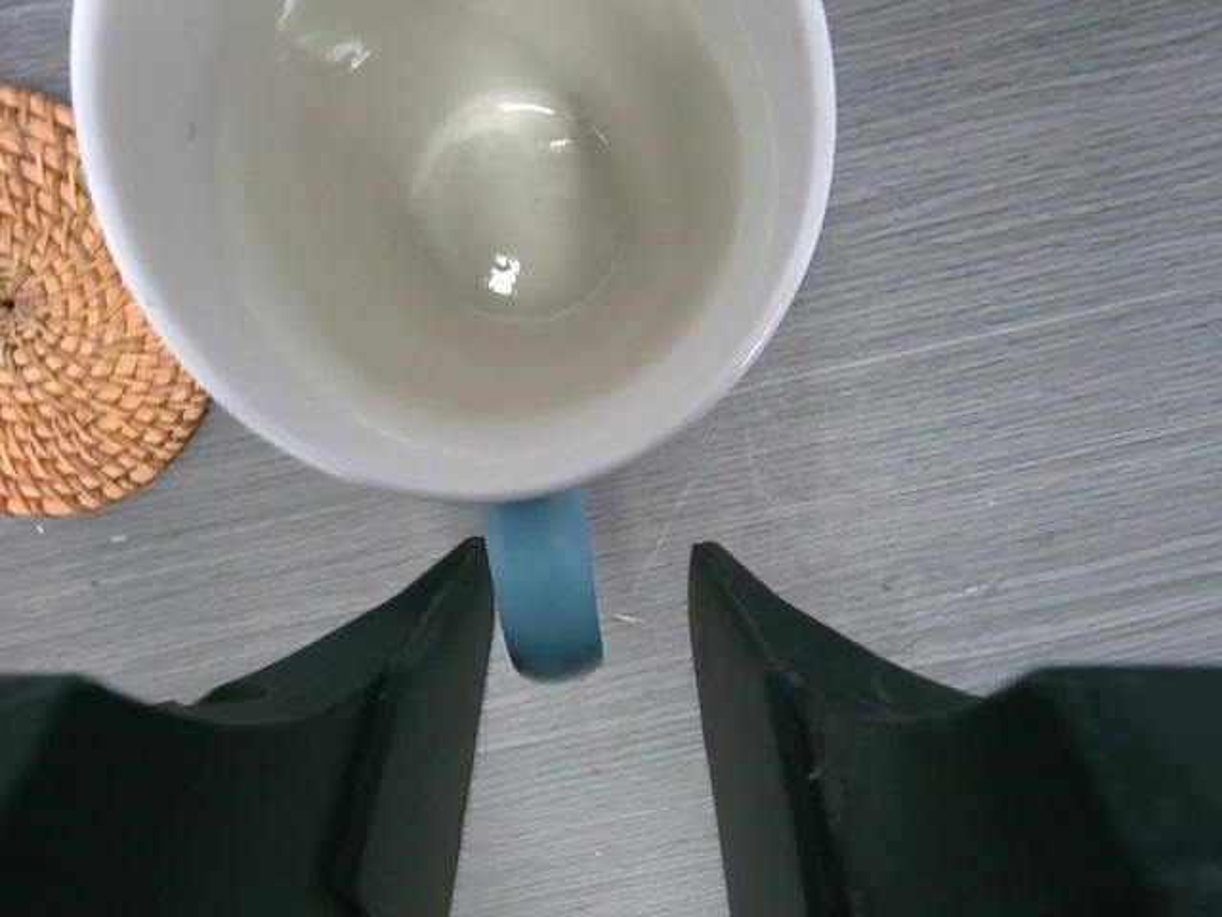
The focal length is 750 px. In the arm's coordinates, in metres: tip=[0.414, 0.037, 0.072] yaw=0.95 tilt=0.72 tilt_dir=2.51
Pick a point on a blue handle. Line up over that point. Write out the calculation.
Blue handle: pixel (537, 535)
Going straight down, the gripper lands at: (589, 556)
Error right in the picture ≈ -0.007 m
Error up in the picture ≈ 0.016 m
Picture right, in the arm's axes = (cos(yaw), sin(yaw)) = (cos(0.95), sin(0.95)) = (0.582, 0.813)
Picture up, in the arm's axes = (-sin(yaw), cos(yaw)) = (-0.813, 0.582)
Move = error right × picture right + error up × picture up = -0.007 × (0.582, 0.813) + 0.016 × (-0.813, 0.582) = (-0.017, 0.004) m
Target = tip + move = (0.414, 0.037) + (-0.017, 0.004) = (0.397, 0.041) m
Length of the move = √((-0.017)² + 0.004²) = 0.017 m
Lined up already (within 0.02 m)? 0.017 < 0.02, so yes
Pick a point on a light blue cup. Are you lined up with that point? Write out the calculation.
Light blue cup: pixel (468, 247)
Going straight down, the gripper lands at: (589, 556)
Error right in the picture ≈ -0.027 m
Error up in the picture ≈ 0.063 m
Picture right, in the arm's axes = (cos(yaw), sin(yaw)) = (cos(0.95), sin(0.95)) = (0.582, 0.813)
Picture up, in the arm's axes = (-sin(yaw), cos(yaw)) = (-0.813, 0.582)
Move = error right × picture right + error up × picture up = -0.027 × (0.582, 0.813) + 0.063 × (-0.813, 0.582) = (-0.067, 0.015) m
Target = tip + move = (0.414, 0.037) + (-0.067, 0.015) = (0.347, 0.052) m
Length of the move = √((-0.067)² + 0.015²) = 0.069 m
Lined up (within 0.02 m)? 0.069 ≥ 0.02, so no
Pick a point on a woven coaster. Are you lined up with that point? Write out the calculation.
Woven coaster: pixel (100, 409)
Going straight down, the gripper lands at: (589, 556)
Error right in the picture ≈ -0.128 m
Error up in the picture ≈ 0.026 m
Picture right, in the arm's axes = (cos(yaw), sin(yaw)) = (cos(0.95), sin(0.95)) = (0.582, 0.813)
Picture up, in the arm's axes = (-sin(yaw), cos(yaw)) = (-0.813, 0.582)
Move = error right × picture right + error up × picture up = -0.128 × (0.582, 0.813) + 0.026 × (-0.813, 0.582) = (-0.096, -0.089) m
Target = tip + move = (0.414, 0.037) + (-0.096, -0.089) = (0.318, -0.052) m
Length of the move = √((-0.096)² + (-0.089)²) = 0.131 m
Lined up (within 0.02 m)? 0.131 ≥ 0.02, so no
